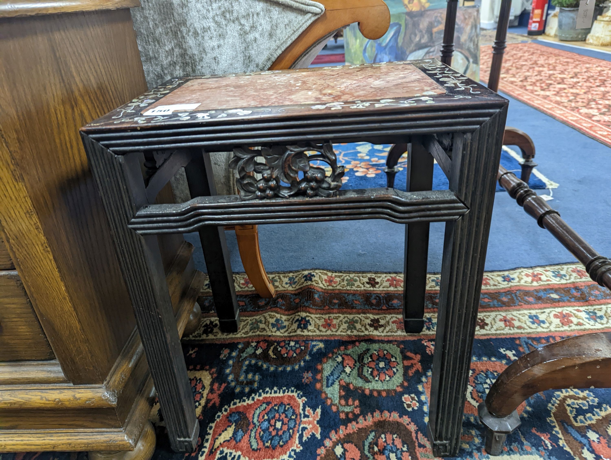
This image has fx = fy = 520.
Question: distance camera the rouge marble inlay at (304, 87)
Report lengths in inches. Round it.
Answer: 22 inches

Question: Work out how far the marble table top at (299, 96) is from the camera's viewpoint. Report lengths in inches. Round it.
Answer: 20 inches

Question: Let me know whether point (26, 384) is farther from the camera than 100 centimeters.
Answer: no

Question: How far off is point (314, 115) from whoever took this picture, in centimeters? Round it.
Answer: 45 centimeters

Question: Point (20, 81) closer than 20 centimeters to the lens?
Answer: no

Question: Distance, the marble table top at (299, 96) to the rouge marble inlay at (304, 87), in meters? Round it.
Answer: 0.04 meters

